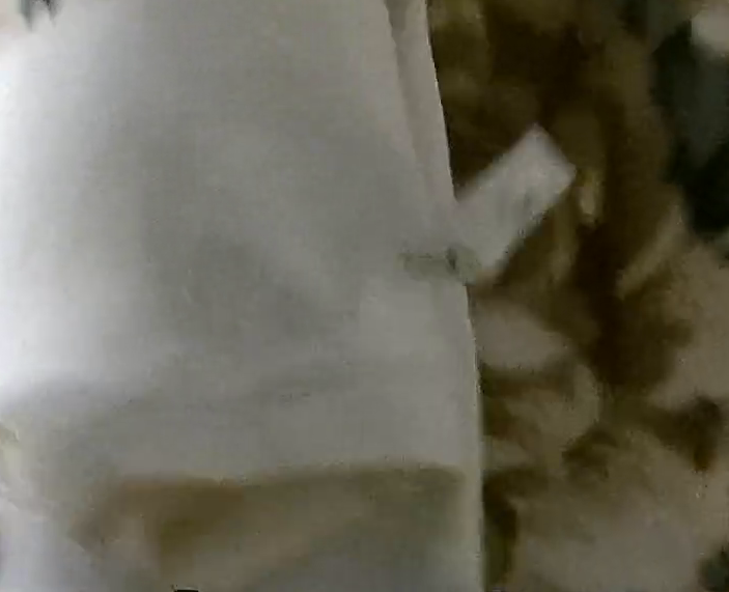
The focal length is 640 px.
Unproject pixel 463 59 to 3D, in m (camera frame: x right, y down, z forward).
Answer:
(0.027, -0.066, 0.165)

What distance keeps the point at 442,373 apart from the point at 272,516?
5.7cm

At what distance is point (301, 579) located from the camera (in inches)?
5.92

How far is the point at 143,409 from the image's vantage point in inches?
6.42

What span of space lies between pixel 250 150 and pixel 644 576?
14.8 cm

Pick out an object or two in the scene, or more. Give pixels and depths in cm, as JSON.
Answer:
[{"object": "small white tag", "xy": [514, 189], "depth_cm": 16.1}]

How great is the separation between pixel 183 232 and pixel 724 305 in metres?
0.14

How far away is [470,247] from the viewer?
0.16 metres

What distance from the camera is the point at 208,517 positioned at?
6.19 inches

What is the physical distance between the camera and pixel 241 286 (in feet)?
0.53

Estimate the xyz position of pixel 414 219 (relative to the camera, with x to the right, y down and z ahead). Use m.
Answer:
(0.012, -0.020, 0.160)

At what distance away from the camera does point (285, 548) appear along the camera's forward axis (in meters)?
0.15

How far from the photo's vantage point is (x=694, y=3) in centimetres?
14.3

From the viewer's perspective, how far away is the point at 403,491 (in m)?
0.15

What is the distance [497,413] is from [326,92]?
3.71 inches
